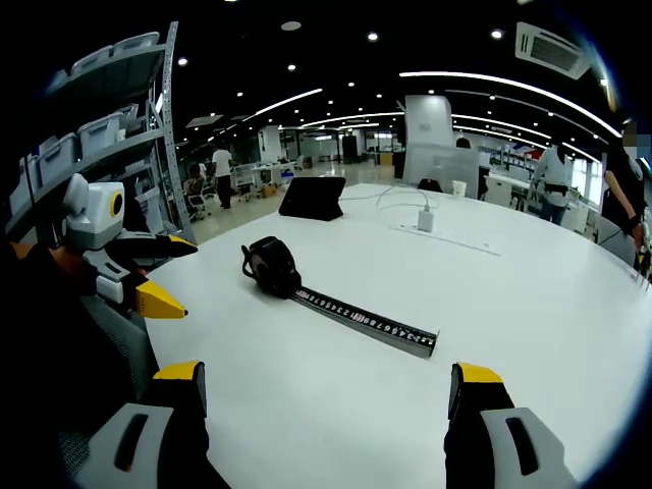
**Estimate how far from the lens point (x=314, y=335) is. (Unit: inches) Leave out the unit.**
10.2

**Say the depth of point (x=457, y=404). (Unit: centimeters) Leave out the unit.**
6.5

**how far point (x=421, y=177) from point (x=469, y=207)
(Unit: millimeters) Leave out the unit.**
510

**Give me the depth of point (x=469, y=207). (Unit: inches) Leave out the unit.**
26.7

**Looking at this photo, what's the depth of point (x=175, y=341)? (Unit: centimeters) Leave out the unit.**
25.0

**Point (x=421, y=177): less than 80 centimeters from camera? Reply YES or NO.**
NO

